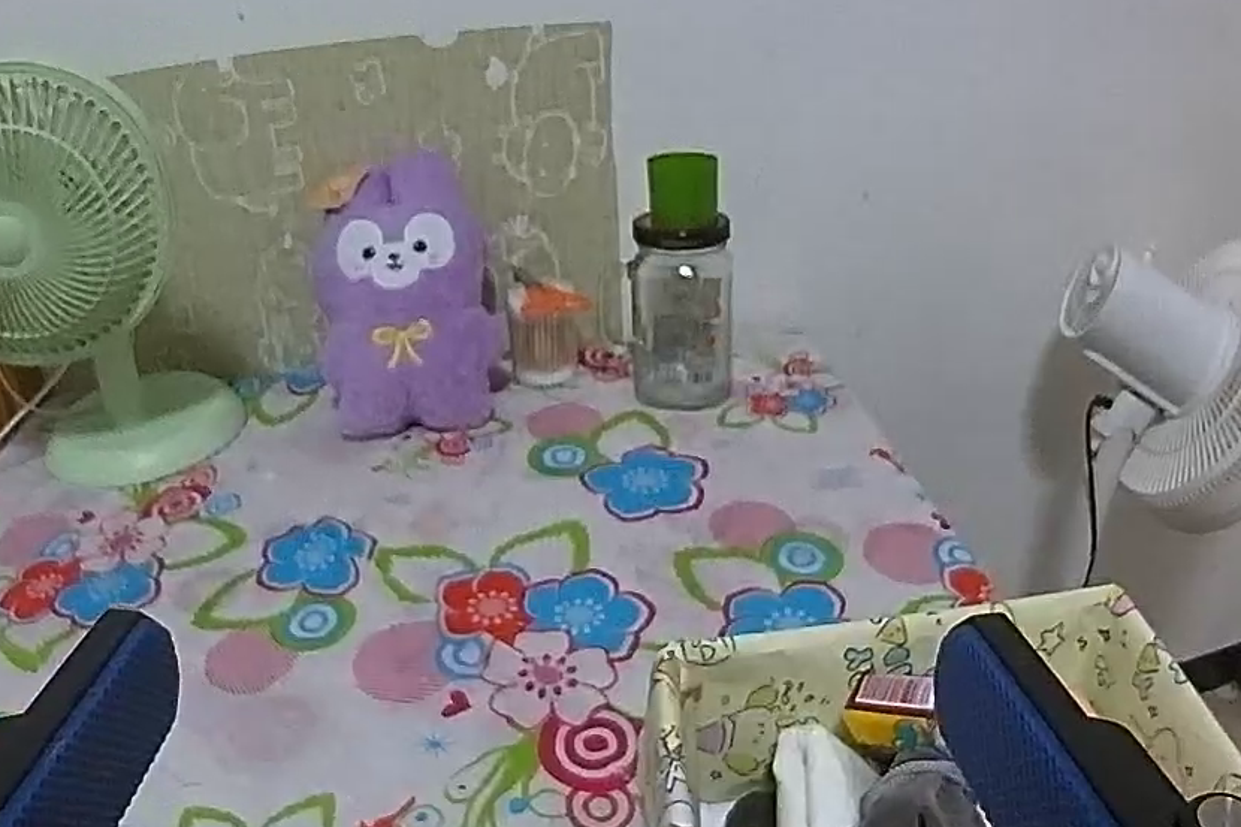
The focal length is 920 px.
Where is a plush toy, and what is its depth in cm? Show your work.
Position in the image: (398, 260)
Opposite edges: (319, 302), (484, 286)
Size in pixels = √((484 − 319)² + (302 − 286)²) = 166 px
True size ≈ 12.9 cm
Distance = focal length × true size / size in pixels = 920 × 12.9 / 166 = 71.5 cm
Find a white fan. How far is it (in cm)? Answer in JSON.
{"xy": [1229, 362], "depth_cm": 65.9}
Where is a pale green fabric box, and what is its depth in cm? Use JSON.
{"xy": [722, 700], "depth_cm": 32.6}
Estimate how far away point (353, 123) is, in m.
0.745
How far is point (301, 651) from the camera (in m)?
0.473
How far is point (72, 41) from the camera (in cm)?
68.9
